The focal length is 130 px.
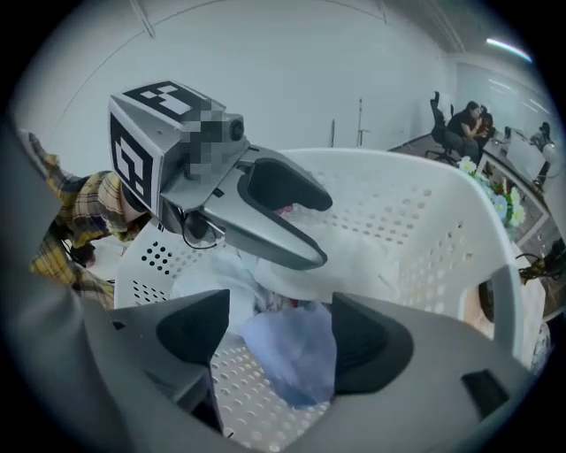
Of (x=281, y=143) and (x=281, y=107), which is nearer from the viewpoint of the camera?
(x=281, y=107)

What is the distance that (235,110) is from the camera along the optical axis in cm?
79.7

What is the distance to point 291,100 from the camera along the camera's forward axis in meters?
0.89

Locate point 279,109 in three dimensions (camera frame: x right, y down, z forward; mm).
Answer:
(-40, -953, 906)

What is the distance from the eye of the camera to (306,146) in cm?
121.7

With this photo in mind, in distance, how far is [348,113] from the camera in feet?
3.64

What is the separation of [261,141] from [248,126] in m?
0.17

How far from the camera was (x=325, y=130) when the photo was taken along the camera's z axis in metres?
1.17

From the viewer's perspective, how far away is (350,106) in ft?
3.48

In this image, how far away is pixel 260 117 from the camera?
901 millimetres

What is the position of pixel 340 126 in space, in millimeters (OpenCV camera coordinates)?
(603, -1053, 1181)

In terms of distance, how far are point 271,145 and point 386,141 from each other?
175.3cm

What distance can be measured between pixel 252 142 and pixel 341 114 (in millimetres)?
985

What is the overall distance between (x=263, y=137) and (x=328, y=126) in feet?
2.27

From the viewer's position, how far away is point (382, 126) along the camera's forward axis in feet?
4.35
